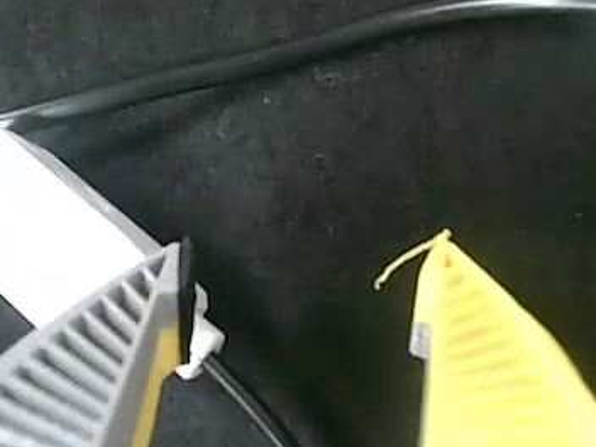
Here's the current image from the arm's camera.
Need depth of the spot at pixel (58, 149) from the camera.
6.3 inches
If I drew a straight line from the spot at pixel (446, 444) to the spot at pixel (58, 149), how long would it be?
4.1 inches
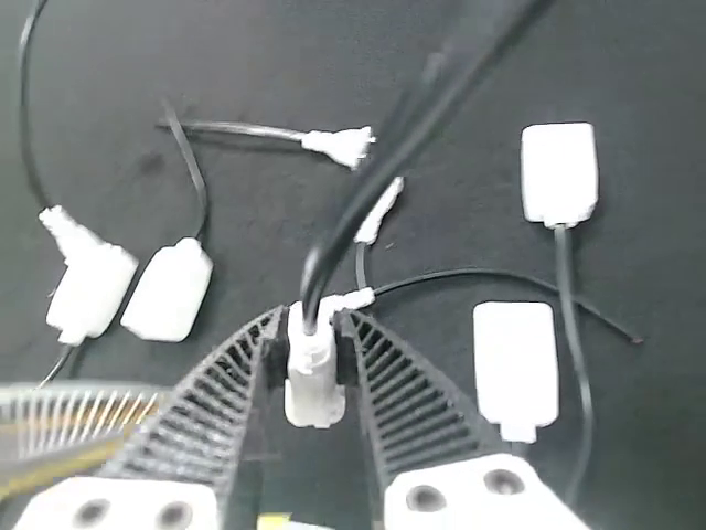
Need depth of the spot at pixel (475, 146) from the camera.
11.4 inches
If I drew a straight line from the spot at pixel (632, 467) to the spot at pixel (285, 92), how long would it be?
11.9 inches
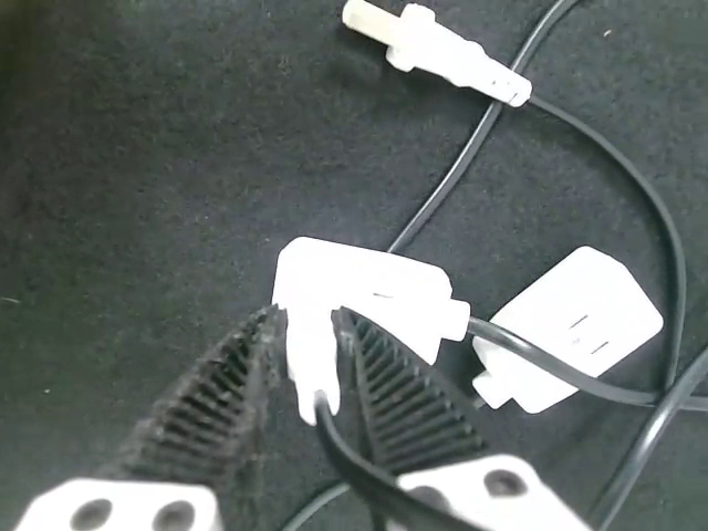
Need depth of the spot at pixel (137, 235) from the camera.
5.8 inches
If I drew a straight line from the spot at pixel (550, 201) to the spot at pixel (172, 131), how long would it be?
4.4 inches
